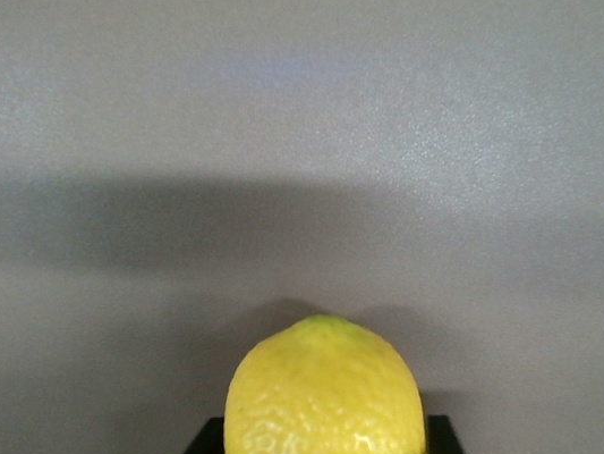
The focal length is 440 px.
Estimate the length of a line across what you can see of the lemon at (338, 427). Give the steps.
Actual size: about 5.6 cm
Endpoints: (224, 427), (423, 427)
Size in the image = 423 - 224 = 199 px
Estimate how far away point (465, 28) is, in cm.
13.7
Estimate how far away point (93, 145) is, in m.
0.137
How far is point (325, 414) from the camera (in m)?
0.113
